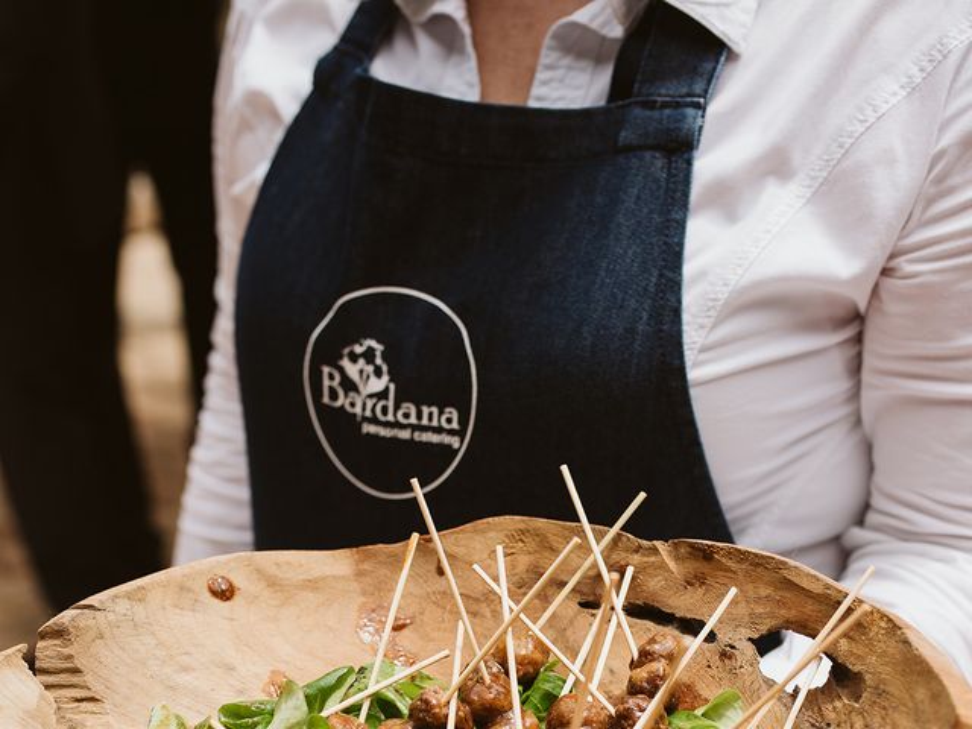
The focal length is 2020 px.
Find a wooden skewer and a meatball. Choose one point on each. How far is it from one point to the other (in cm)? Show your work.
Wooden skewer: at (447, 568), depth ≈ 96.7 cm
Meatball: at (488, 693), depth ≈ 97.5 cm
Difference in the image plane ≈ 6.4 cm
Depth difference = 97.5 - 96.7 = 0.8 cm
Straight-line distance = √(difference in the image plane² + depth difference²) = √(6.4² + 0.8²) = 6.4 cm
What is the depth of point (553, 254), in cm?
108.6
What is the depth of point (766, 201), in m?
1.056
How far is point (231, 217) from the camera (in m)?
1.270
